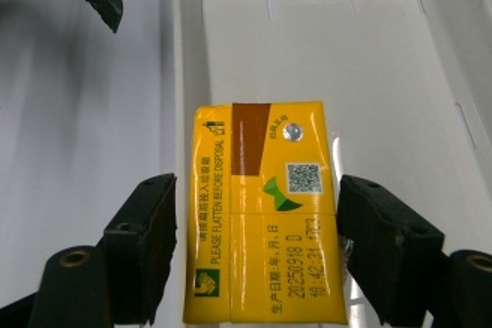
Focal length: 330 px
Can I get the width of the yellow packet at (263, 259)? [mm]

39

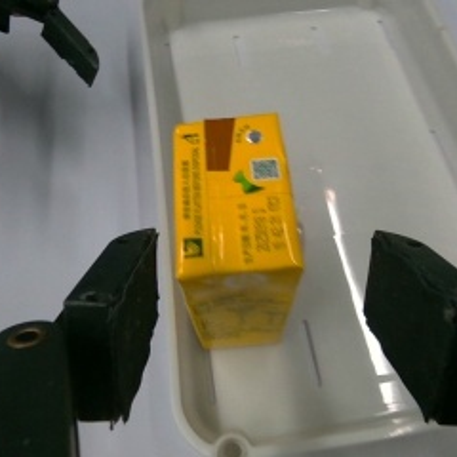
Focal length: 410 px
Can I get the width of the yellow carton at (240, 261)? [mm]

39

